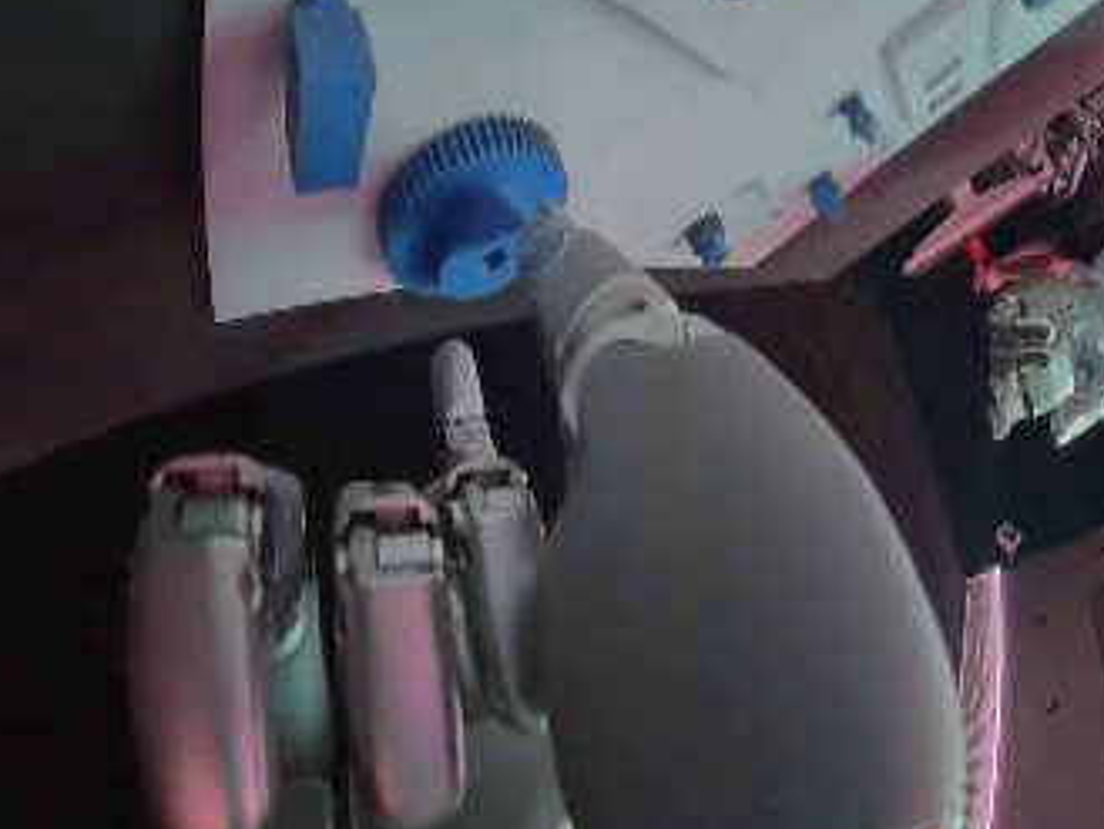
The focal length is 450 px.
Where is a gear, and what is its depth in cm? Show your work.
Location: (474, 206)
Opposite edges: (411, 291), (522, 119)
Size in the image = √((522 − 411)² + (291 − 119)²) = 205 px
Real size ≈ 5.2 cm
Distance = focal length × real size ÷ size in the image = 450 × 5.2 ÷ 205 = 11.4 cm
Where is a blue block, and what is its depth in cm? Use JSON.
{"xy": [323, 82], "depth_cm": 5.1}
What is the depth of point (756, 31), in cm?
10.2
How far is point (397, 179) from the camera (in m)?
0.107
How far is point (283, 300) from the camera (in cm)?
12.4
